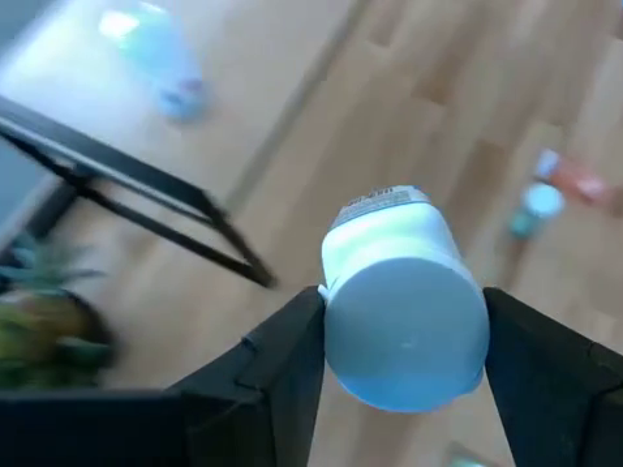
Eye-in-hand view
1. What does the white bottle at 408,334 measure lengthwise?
0.06 m
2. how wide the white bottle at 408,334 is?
0.03 m
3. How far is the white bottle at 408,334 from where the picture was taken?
0.09 m
